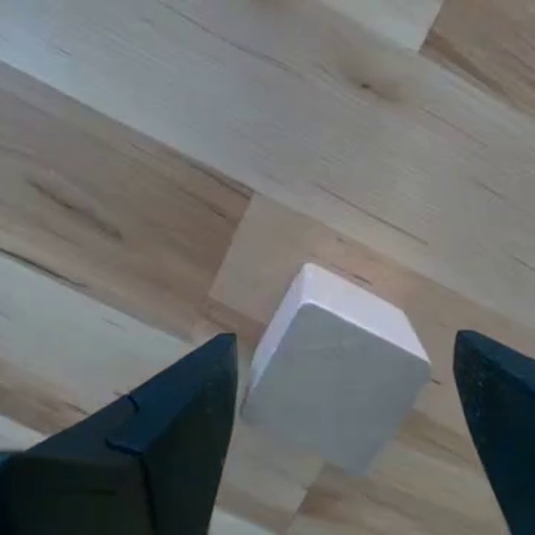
**Estimate the camera's range to the block at (342, 363). (in cm) No need to be exact.**
10 cm

